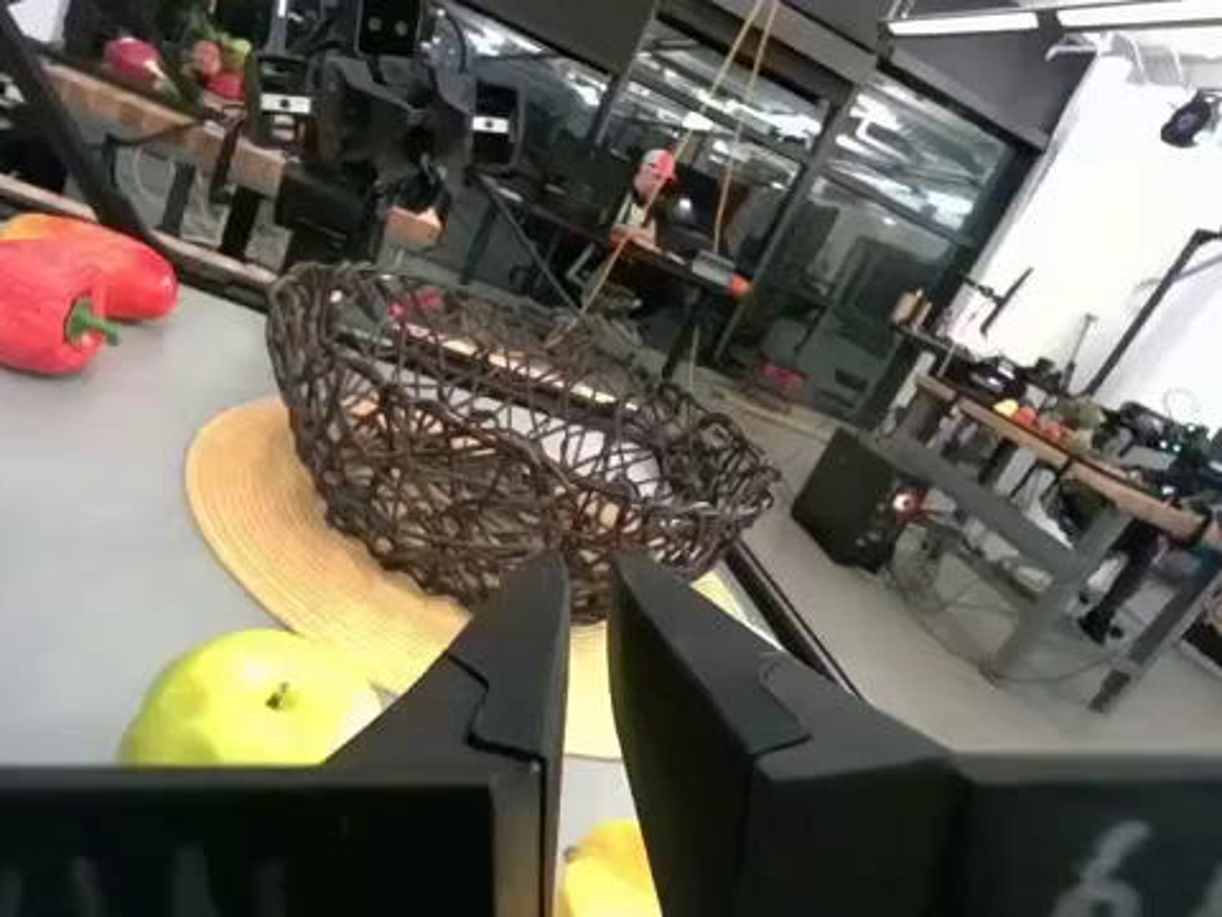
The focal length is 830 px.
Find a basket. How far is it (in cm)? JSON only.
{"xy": [497, 447], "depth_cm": 36.7}
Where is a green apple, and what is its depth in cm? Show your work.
Location: (260, 701)
Endpoints: (146, 697), (378, 697)
Apparent size = 378 - 146 = 232 px
True size ≈ 6.8 cm
Depth = focal length × true size / apparent size = 830 × 6.8 / 232 = 24.3 cm
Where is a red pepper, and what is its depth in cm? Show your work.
Location: (29, 291)
Endpoints: (30, 240), (30, 370)
Apparent size = 370 - 240 = 130 px
True size ≈ 7.4 cm
Depth = focal length × true size / apparent size = 830 × 7.4 / 130 = 47.2 cm
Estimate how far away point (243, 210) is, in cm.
161.5
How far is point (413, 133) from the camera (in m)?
0.543
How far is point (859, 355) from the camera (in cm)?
529.2
